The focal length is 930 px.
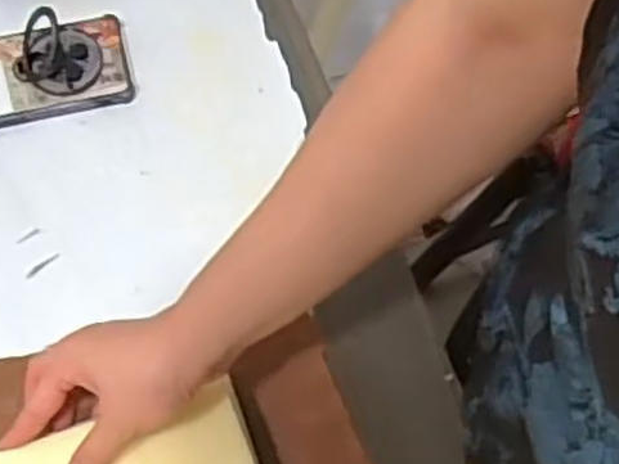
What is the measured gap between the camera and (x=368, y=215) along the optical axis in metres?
0.462

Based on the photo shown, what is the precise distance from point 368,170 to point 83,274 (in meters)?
0.299

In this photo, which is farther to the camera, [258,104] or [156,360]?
[258,104]

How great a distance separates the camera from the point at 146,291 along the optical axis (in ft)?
2.232

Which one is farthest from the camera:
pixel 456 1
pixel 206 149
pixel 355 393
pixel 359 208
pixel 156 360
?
pixel 206 149

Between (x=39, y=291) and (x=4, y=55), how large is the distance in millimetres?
208

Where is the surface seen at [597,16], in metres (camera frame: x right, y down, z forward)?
(0.087, -0.066, 0.293)

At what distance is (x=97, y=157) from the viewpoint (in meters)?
0.716

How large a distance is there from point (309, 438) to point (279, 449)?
0.069 feet

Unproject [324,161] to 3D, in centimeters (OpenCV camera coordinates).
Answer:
(0.7, -3.5, 45.9)

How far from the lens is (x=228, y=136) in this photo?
72.9 cm

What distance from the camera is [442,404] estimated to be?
66.1 centimetres

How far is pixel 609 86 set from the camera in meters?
0.266

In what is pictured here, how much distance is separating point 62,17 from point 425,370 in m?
0.409

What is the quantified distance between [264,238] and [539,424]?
0.160m

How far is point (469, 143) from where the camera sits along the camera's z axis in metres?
0.436

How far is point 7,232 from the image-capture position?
2.227 feet

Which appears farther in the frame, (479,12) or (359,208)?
(359,208)

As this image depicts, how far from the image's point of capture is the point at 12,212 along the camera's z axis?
686 millimetres

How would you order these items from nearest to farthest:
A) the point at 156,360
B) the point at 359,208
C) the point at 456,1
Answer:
the point at 456,1, the point at 359,208, the point at 156,360

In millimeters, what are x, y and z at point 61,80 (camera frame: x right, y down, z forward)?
(-200, -122, 726)

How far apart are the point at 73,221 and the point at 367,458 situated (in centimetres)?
27.3
